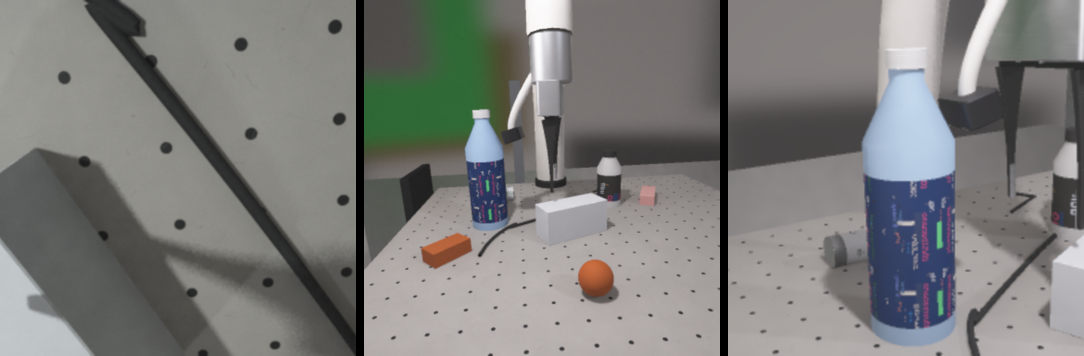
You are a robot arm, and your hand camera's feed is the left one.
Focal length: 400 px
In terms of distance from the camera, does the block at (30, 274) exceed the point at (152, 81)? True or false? false
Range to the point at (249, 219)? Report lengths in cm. 17.3 centimeters
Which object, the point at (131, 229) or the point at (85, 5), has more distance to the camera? the point at (131, 229)
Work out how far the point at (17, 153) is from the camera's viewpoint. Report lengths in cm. 16.3 centimeters
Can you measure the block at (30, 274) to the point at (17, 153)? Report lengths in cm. 6.6 centimeters
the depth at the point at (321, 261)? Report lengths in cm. 17.9 centimeters
